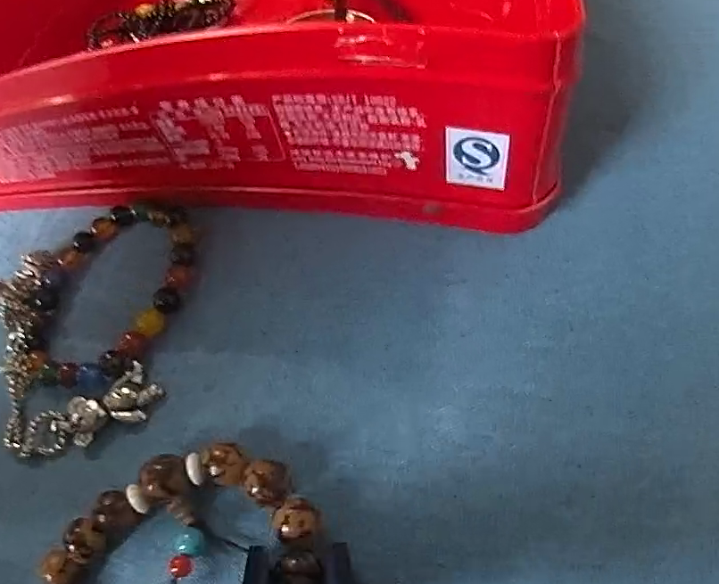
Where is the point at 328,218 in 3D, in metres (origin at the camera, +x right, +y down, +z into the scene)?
(-0.008, -0.021, 0.156)

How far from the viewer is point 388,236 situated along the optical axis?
0.494 ft

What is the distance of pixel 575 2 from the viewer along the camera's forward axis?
0.097m

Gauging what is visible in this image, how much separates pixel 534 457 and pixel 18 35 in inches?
11.10

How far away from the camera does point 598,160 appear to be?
158mm

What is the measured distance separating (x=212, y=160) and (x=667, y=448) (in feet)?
0.448

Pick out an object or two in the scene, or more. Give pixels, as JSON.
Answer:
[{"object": "brown bracelet", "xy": [153, 519]}]

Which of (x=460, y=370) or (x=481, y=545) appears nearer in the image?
(x=481, y=545)

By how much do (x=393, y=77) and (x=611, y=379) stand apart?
0.279ft

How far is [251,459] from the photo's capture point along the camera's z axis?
122 millimetres

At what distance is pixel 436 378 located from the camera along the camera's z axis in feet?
0.422

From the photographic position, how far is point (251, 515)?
0.116 meters

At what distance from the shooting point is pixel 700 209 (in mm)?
147

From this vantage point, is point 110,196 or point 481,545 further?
point 110,196

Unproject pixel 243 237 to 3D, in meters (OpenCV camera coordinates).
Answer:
(-0.033, -0.016, 0.156)

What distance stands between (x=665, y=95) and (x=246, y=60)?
0.498 feet

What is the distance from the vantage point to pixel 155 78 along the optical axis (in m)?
0.118

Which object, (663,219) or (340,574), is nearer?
(340,574)
